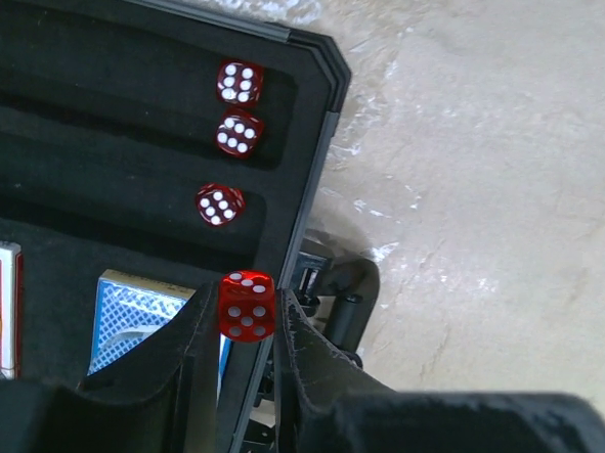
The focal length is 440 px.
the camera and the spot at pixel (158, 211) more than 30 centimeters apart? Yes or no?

No.

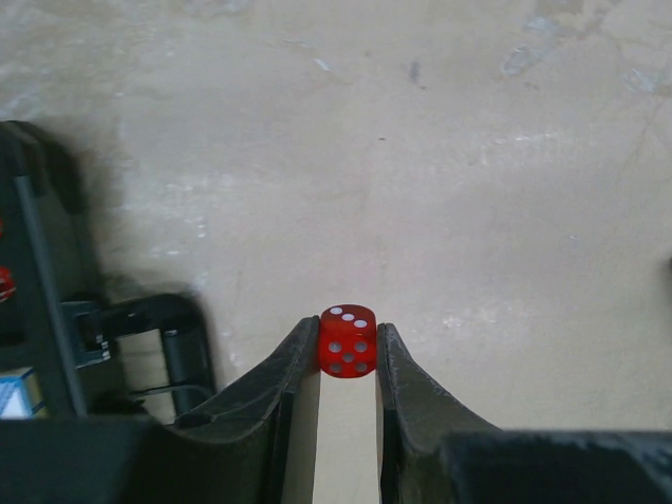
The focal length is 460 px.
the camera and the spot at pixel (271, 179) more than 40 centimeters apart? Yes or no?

No.

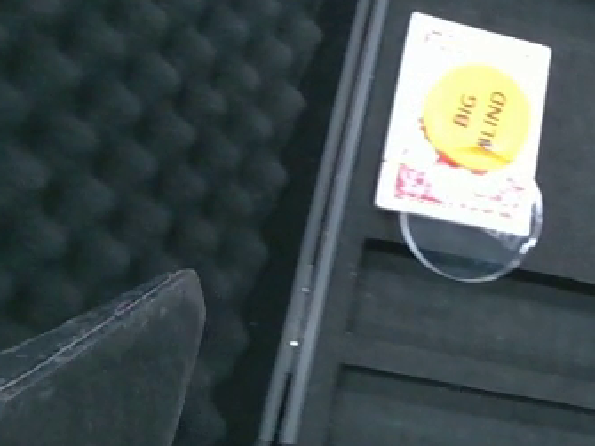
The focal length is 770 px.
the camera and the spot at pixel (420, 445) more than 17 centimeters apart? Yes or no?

Yes.

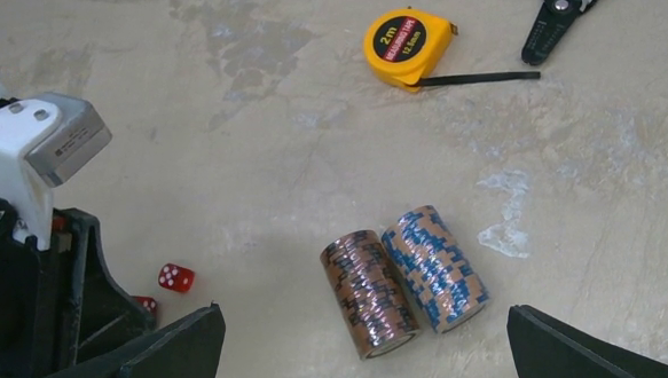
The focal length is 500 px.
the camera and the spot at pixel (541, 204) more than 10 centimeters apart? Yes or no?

Yes.

